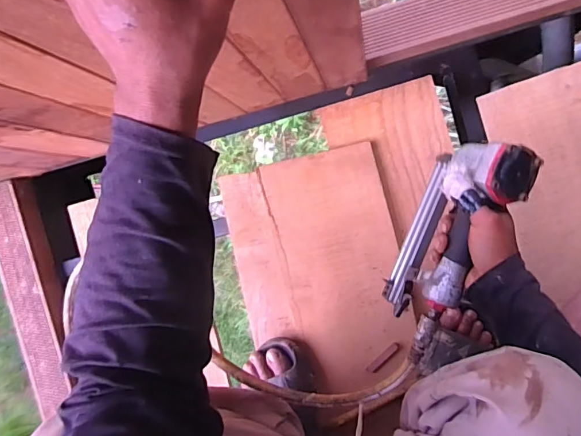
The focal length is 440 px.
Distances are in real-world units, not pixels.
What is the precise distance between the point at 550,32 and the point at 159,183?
0.767 m

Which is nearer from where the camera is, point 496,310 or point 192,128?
point 192,128

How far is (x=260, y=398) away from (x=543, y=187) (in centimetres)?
53.2

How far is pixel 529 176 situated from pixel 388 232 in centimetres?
28.1

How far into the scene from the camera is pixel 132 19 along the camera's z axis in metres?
0.240

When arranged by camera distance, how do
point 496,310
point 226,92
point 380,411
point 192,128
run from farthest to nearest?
point 380,411 > point 226,92 > point 496,310 > point 192,128

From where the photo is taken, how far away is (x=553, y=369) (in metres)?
0.288

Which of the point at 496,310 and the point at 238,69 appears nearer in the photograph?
the point at 496,310

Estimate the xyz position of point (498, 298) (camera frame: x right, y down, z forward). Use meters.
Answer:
(0.212, 0.082, 0.426)

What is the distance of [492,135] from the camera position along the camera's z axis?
663 millimetres

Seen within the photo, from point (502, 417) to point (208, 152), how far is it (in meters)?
0.273

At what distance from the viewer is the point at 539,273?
2.152ft

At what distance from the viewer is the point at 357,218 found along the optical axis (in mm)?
703

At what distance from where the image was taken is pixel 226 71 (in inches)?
20.98

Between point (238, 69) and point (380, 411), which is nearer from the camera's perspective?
point (238, 69)

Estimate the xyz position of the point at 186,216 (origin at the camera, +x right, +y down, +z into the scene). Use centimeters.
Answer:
(-6.7, -0.1, 31.1)

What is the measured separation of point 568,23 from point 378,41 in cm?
37.5

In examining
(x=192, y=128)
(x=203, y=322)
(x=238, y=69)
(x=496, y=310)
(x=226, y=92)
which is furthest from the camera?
(x=226, y=92)

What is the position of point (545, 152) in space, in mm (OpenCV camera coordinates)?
(394, -100, 637)

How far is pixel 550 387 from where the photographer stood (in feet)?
0.898

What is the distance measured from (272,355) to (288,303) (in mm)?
86

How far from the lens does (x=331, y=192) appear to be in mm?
711

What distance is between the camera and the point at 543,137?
638mm
